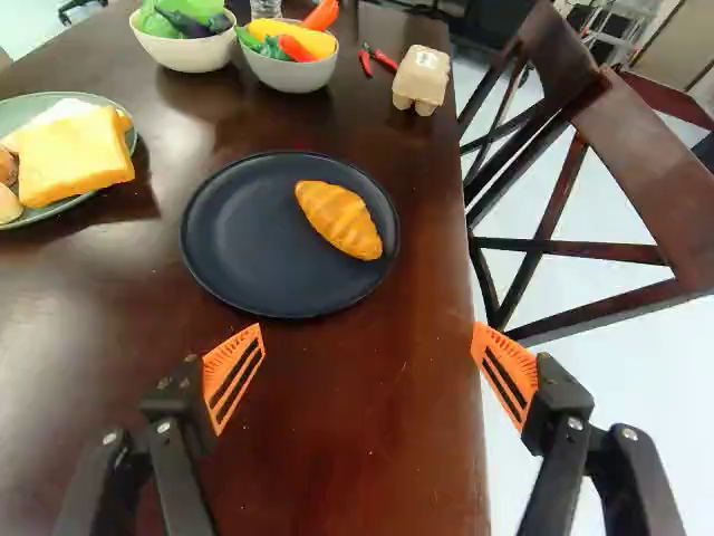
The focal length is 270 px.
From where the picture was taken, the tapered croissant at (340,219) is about 306 mm away.
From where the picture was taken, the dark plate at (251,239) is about 318 mm away.
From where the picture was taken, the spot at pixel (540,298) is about 1259 mm away.
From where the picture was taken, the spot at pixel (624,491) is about 85 mm away.
